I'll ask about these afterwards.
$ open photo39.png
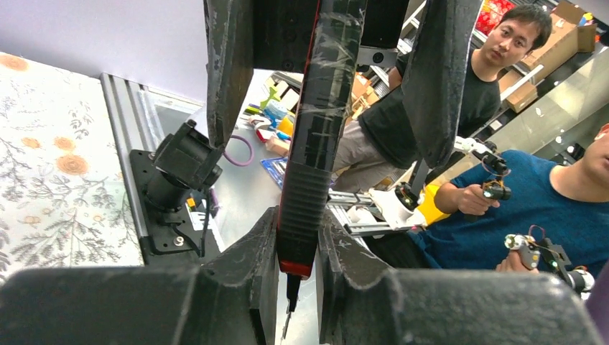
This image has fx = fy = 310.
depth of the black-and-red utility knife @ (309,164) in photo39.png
roughly 0.109 meters
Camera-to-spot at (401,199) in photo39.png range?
roughly 1.013 meters
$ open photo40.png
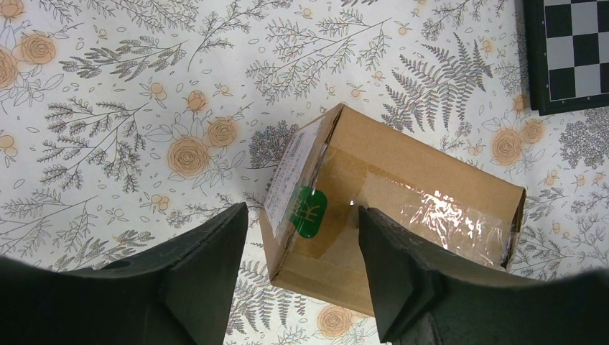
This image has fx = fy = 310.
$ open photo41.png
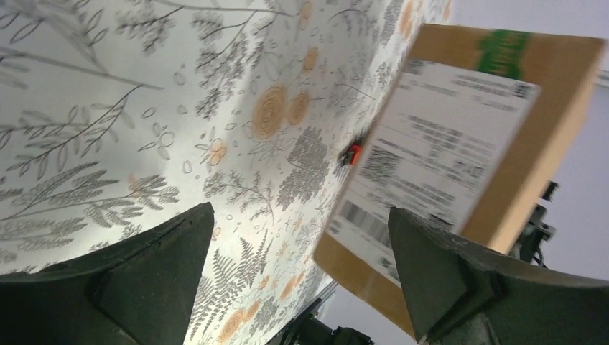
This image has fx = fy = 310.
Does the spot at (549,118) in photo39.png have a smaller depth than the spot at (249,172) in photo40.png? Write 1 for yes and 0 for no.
0
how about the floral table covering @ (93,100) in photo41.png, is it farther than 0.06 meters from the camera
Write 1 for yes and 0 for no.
1
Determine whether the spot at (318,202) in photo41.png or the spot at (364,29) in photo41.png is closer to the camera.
the spot at (364,29) in photo41.png
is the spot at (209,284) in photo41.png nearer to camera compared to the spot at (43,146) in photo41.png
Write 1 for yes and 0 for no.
0
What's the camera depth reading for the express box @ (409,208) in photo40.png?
roughly 0.155 meters
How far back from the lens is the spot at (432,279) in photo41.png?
roughly 0.102 meters
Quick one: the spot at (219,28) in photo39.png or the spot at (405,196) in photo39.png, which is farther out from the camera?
the spot at (405,196) in photo39.png
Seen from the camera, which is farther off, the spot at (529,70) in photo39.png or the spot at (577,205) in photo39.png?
the spot at (529,70) in photo39.png
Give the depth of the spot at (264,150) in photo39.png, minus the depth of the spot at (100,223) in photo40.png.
0.538 meters
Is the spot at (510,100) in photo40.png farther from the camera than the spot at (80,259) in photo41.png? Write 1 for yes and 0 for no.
1
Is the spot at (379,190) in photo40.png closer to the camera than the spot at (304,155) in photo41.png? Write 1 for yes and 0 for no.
1
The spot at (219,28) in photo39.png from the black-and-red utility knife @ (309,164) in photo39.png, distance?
roughly 0.056 meters
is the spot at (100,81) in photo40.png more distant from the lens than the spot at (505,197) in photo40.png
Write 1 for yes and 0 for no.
1
